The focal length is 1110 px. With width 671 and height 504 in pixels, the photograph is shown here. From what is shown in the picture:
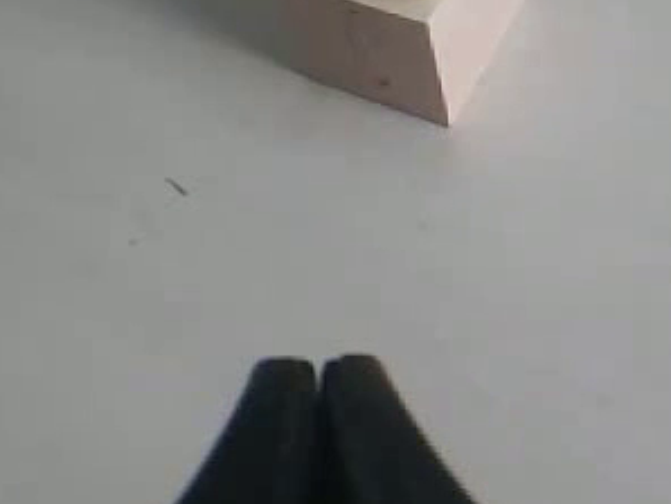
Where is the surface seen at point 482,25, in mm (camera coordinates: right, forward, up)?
(64, 472, 97)

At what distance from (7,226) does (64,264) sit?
0.04 m

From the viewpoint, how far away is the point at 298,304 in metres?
0.47

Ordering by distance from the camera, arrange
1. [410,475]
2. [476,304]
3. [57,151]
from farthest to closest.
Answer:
[57,151]
[476,304]
[410,475]

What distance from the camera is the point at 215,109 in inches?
20.47

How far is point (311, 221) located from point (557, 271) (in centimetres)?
10.6

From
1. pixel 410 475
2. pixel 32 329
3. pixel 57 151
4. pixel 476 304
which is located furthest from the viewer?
pixel 57 151

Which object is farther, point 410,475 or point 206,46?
point 206,46

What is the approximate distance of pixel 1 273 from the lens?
1.657 feet

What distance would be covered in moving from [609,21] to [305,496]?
44.1 centimetres

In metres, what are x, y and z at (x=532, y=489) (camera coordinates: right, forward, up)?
(0.072, 0.420, -0.086)

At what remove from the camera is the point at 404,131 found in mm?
494

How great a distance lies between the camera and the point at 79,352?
18.91 inches

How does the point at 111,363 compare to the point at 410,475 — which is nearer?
the point at 410,475

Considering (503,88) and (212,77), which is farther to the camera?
(212,77)

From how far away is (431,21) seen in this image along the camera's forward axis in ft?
1.38

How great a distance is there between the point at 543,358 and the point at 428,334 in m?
0.05

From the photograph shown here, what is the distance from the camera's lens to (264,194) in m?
0.49

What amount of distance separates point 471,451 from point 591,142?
0.460ft

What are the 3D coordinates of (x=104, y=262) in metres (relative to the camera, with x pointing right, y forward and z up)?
(-0.103, 0.497, -0.004)

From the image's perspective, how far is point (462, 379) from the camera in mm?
442

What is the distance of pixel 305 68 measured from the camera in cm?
51.0
